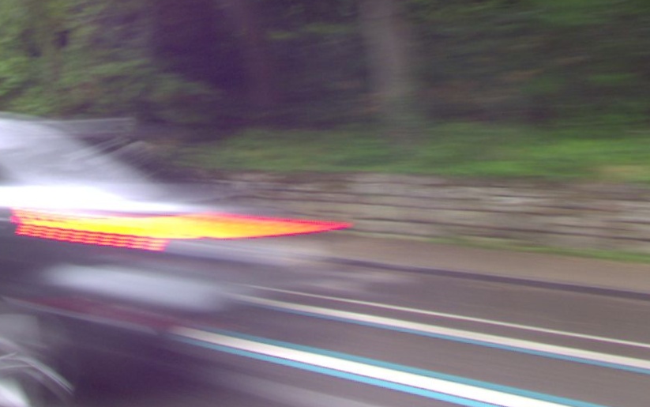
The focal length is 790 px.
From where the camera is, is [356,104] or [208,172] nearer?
[208,172]

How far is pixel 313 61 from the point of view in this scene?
1891cm

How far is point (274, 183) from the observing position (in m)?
3.50

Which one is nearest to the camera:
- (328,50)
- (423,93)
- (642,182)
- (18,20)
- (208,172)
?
(208,172)

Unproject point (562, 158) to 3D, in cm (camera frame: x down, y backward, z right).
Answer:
(-63, -1151, 311)

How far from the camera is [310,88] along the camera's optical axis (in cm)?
1709

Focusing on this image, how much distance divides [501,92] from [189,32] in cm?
683

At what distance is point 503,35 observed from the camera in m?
17.2

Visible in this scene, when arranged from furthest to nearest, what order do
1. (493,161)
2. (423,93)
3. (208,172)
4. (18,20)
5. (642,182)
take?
1. (18,20)
2. (423,93)
3. (493,161)
4. (642,182)
5. (208,172)

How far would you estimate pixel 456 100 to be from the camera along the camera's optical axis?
49.4 feet

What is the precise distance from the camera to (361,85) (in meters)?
16.9

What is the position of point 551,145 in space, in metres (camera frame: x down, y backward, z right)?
(-0.85, -12.25, 3.17)

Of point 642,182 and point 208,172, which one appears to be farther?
point 642,182

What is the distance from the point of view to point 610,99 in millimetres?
12651

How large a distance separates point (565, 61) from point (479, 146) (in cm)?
399

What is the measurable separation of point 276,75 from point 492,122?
5092mm

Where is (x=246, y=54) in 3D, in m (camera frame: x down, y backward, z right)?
(-3.30, -17.91, -1.77)

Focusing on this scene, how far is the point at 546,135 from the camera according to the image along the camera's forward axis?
13.0m

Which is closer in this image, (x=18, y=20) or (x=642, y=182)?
(x=642, y=182)

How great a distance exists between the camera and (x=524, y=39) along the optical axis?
653 inches

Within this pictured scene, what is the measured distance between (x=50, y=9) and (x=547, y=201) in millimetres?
11108

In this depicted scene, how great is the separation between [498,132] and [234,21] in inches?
297

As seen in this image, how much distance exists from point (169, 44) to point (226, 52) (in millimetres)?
3481
